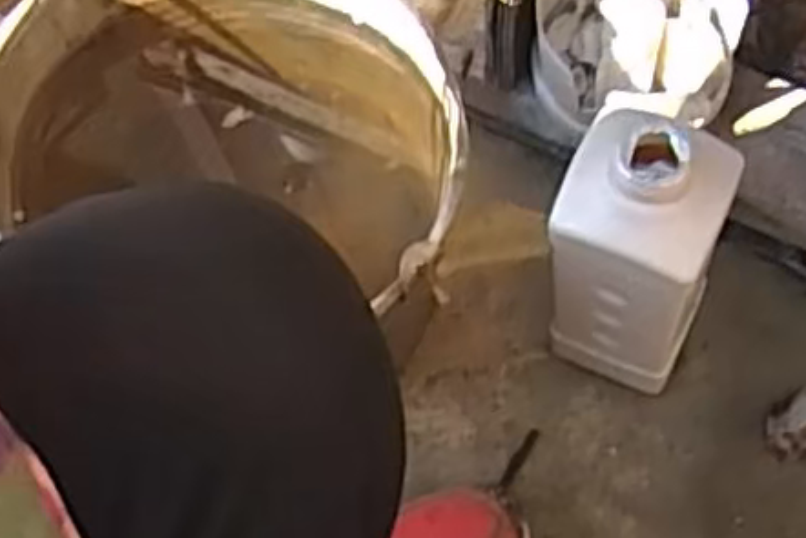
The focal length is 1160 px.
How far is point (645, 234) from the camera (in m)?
0.600
